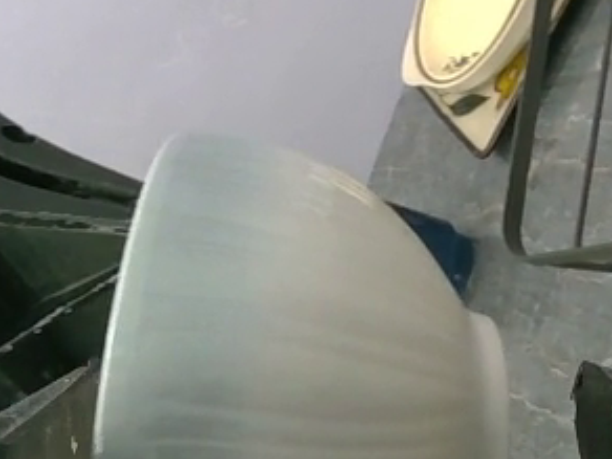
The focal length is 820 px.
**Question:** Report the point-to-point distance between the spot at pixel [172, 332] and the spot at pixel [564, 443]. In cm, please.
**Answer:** 38.1

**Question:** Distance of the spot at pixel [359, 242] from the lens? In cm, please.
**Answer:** 13.7

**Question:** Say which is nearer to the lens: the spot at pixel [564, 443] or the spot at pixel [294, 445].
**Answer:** spot at pixel [294, 445]

